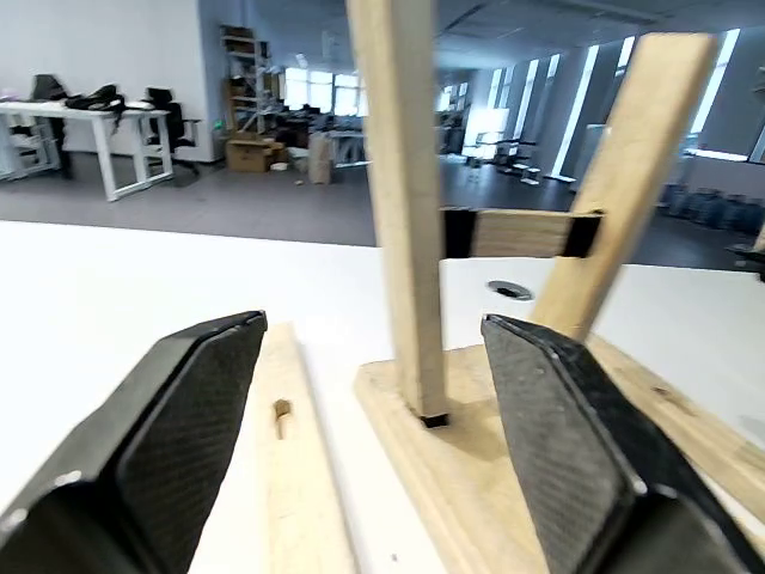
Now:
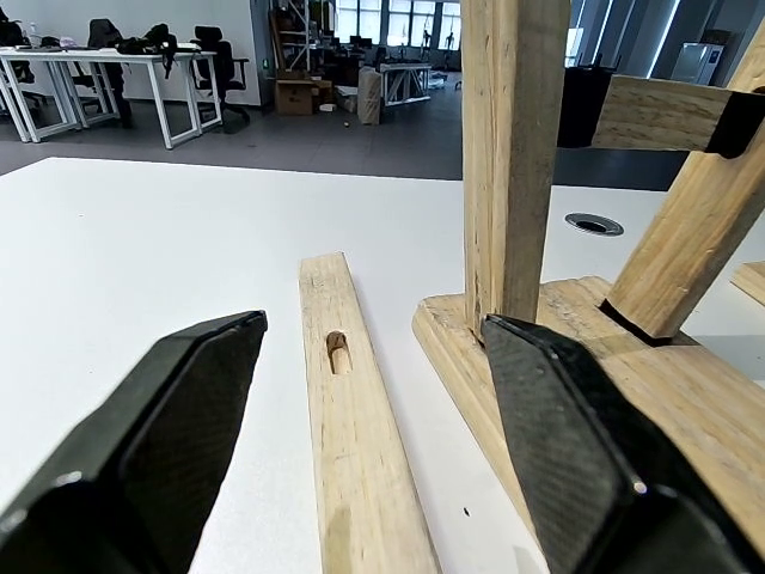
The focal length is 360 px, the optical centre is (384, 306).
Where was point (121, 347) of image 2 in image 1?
[71, 423]
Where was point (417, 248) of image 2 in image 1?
[360, 314]
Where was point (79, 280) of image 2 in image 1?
[26, 355]
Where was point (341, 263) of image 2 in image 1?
[288, 332]
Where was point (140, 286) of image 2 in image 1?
[89, 360]
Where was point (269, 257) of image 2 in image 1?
hidden
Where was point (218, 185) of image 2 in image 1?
[169, 254]
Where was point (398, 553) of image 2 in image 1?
out of view
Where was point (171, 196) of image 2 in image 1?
[121, 265]
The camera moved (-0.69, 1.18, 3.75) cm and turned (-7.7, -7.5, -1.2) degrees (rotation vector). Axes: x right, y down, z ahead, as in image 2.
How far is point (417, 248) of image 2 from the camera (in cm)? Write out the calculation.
In image 1: (360, 314)
Lens distortion: small
With the camera's turn undone = (360, 314) rotated by (7.7, 7.5, 1.2) degrees = (408, 265)
Disparity in y = 265 - 248 = 17 px
Pixels from centre = 265 - 306 = -41 px
Depth = (focal length * move down - pixels from centre * move ahead) / disparity = (360 * 1.18 - (-41) * 3.75) / 17 = (424.8 - (-153.75)) / 17 = 578.55 / 17 = 34.0 cm
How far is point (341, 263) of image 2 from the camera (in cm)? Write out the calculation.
In image 1: (288, 332)
Lens distortion: small
With the camera's turn undone = (288, 332) rotated by (7.7, 7.5, 1.2) degrees = (337, 282)
Disparity in y = 282 - 263 = 19 px
Pixels from centre = 282 - 306 = -24 px
Depth = (focal length * move down - pixels from centre * move ahead) / disparity = (360 * 1.18 - (-24) * 3.75) / 19 = (424.8 - (-90)) / 19 = 514.8 / 19 = 27.1 cm
